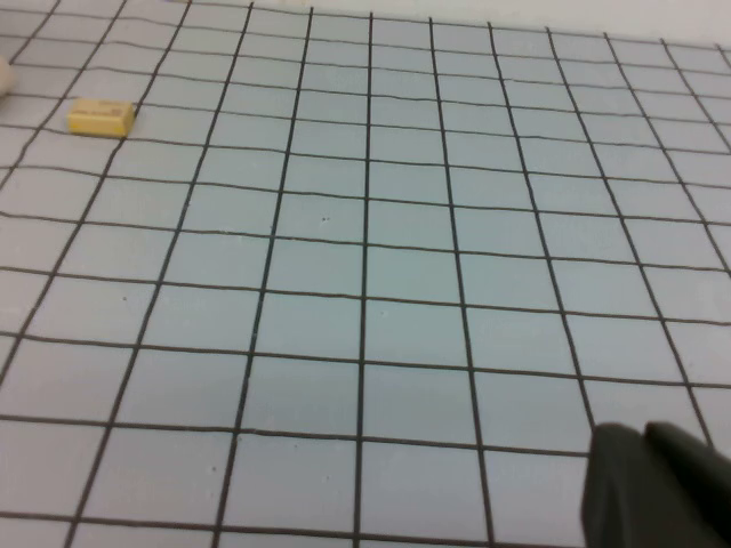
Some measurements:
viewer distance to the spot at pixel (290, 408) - 301 mm
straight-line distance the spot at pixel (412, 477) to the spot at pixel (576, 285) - 155 mm
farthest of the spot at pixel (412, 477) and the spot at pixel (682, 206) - the spot at pixel (682, 206)
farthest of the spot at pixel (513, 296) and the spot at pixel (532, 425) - the spot at pixel (513, 296)
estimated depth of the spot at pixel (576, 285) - 376 mm
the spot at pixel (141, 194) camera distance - 393 mm
